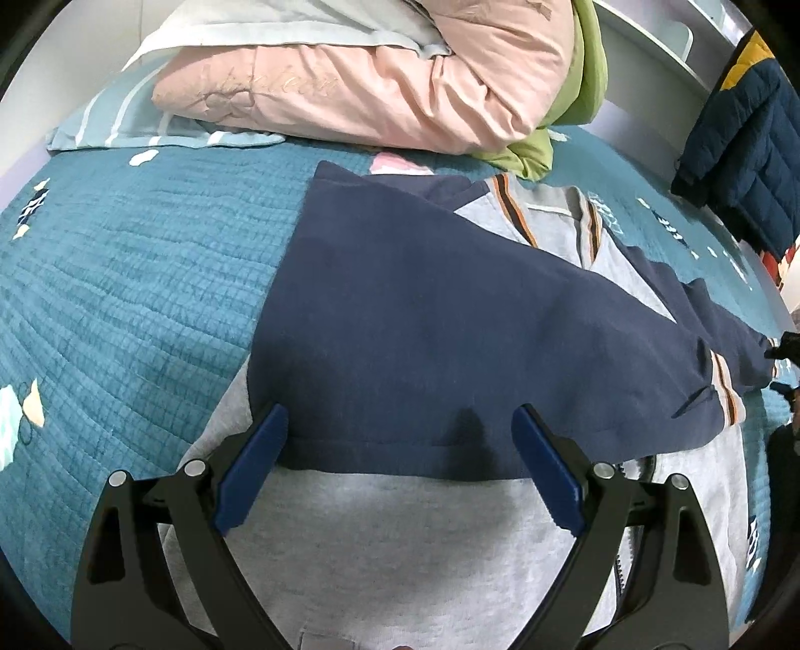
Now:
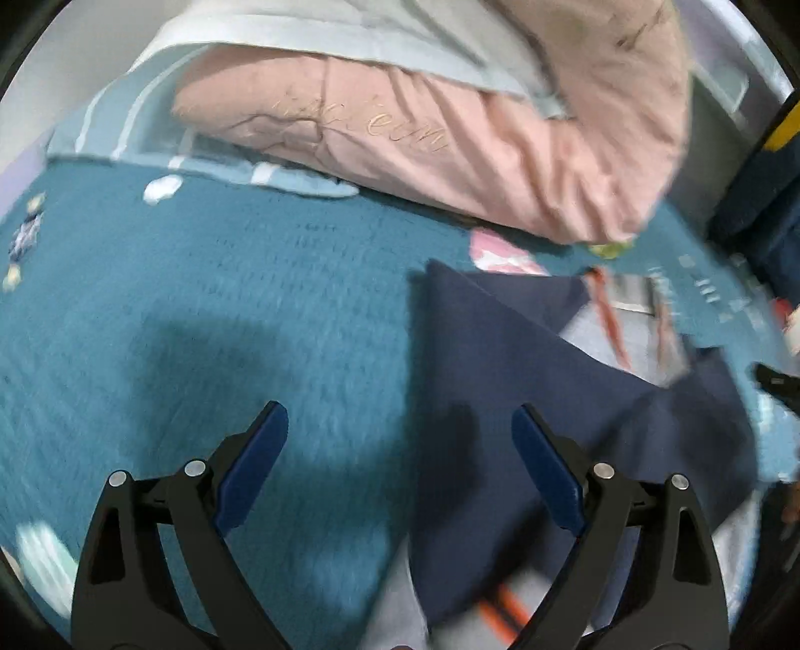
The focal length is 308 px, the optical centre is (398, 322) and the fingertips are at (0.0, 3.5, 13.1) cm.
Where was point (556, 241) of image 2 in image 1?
[448, 150]
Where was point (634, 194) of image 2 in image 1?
[508, 94]
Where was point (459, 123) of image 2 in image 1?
[348, 71]
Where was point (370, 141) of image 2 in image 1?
[285, 96]
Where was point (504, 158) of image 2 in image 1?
[384, 88]
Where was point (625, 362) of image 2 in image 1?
[528, 240]
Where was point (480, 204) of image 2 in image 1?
[373, 128]
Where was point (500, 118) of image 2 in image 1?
[381, 62]
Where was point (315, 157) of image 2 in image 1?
[252, 118]
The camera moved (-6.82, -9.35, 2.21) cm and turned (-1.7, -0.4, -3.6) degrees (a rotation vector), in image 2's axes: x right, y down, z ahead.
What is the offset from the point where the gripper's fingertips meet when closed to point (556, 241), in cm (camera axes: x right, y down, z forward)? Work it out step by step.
In image 1: (448, 150)
Lens distortion: too large to triangulate
Estimated depth ≈ 21.6 cm
Right of the camera ≈ 12.6 cm
Down from the camera ≈ -6.5 cm
From the fingertips = (right, down, depth) - fingertips = (12.6, -6.5, 21.6) - (0.0, 3.5, 13.1) = (12.6, -10.0, 8.5) cm
Between the fingers? no
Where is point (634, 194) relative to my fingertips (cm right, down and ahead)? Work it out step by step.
In image 1: (508, 94)
Lens distortion: too large to triangulate
Estimated depth ≈ 16.3 cm
Right of the camera ≈ 17.6 cm
Down from the camera ≈ -9.5 cm
From the fingertips = (right, down, depth) - fingertips = (17.6, -9.5, 16.3) - (0.0, 3.5, 13.1) = (17.6, -13.0, 3.2) cm
Between the fingers? no
